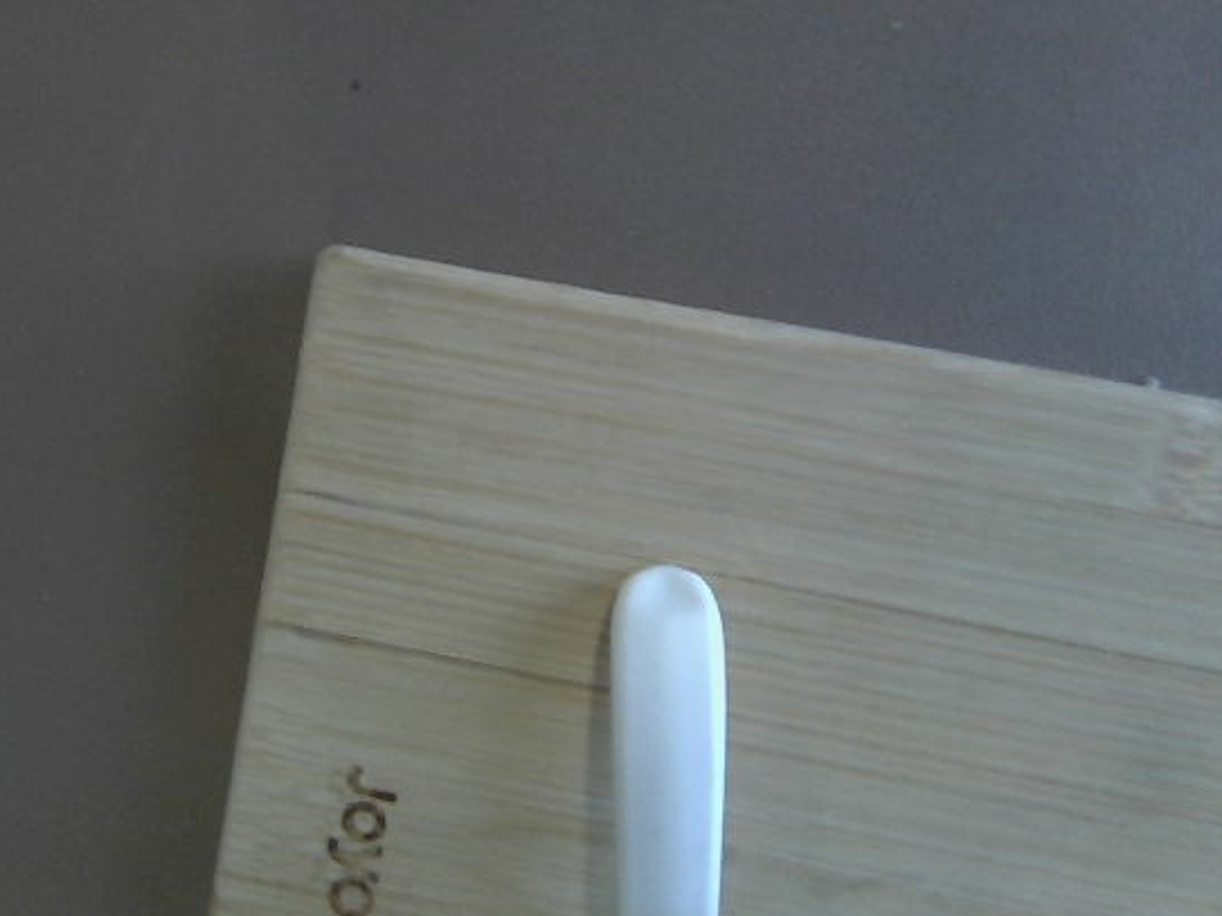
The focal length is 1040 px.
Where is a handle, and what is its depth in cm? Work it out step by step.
Location: (667, 640)
Opposite edges: (615, 766), (723, 766)
Apparent size = 723 - 615 = 108 px
True size: about 1.6 cm
Distance from the camera = focal length * true size / apparent size = 1040 * 1.6 / 108 = 15.4 cm
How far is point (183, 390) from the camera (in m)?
0.190
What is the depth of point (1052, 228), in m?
0.178
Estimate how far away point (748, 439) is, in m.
0.168
